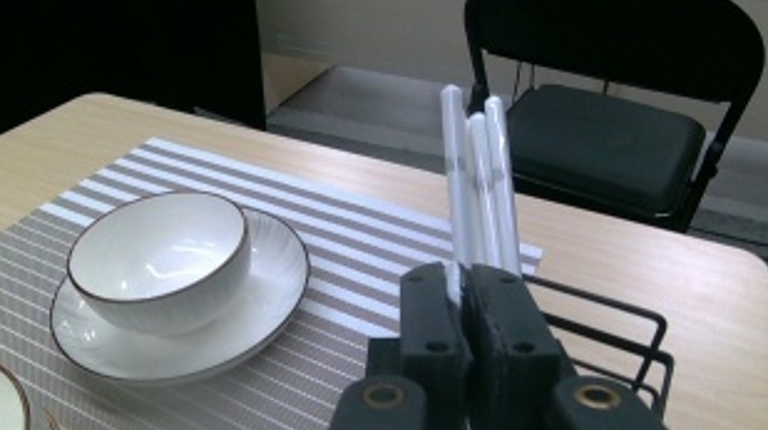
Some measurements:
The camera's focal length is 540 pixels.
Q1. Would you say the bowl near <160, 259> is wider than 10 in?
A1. no

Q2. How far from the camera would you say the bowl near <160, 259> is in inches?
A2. About 15 in.

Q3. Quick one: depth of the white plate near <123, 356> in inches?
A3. That's 15 in.

